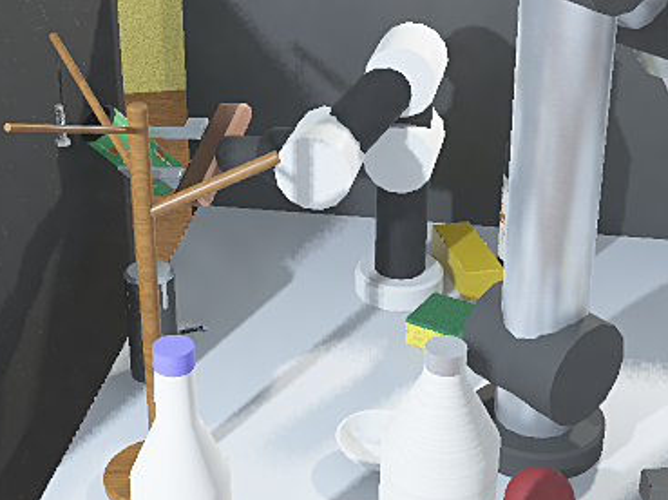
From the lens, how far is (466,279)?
1.548 m

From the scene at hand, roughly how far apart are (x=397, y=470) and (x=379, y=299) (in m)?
0.629

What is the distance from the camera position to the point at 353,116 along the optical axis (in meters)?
1.356

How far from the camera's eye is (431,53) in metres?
1.413

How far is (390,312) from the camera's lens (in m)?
1.539

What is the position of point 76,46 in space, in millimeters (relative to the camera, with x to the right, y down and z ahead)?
(-312, -247, 1542)

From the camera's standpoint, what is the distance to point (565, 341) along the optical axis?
1190 millimetres

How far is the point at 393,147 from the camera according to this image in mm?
1445

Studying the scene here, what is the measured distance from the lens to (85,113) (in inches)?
62.81

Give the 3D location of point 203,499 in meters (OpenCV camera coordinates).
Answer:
(-0.096, 0.184, 0.940)

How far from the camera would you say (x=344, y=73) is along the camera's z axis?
1.668 meters

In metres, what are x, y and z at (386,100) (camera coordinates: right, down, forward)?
(0.057, -0.163, 1.381)

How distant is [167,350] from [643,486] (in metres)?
0.549

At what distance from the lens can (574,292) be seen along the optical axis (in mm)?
1186
